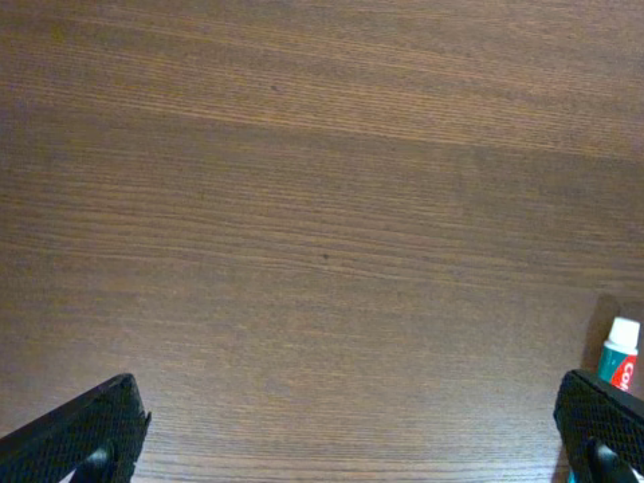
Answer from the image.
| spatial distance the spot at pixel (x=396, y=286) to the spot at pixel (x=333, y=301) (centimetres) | 4.8 |
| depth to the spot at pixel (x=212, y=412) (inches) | 12.9 |
